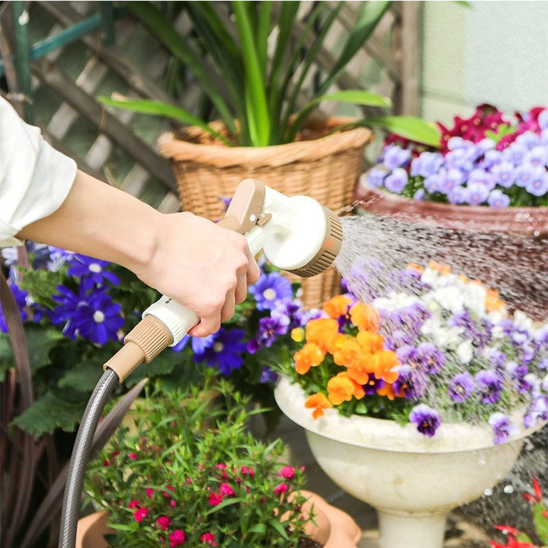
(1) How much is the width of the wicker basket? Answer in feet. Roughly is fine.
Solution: 1
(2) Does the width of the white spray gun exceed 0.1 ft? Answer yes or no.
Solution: yes
